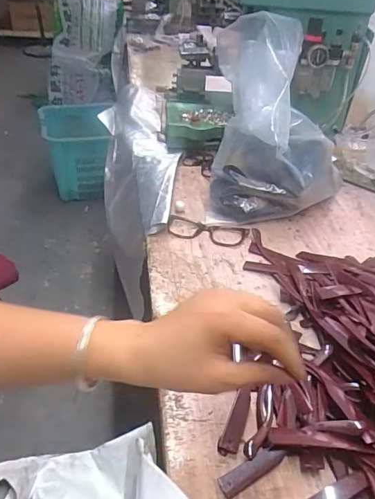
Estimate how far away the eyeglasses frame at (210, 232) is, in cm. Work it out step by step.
Endpoints: (166, 224), (246, 239)
Real size ≈ 15.2 cm
Apparent size = sqrt((246 - 166)^2 + (239 - 224)^2) = 81 px
Focal length ≈ 420 px
Depth = focal length * real size / apparent size = 420 * 15.2 / 81 = 78.8 cm
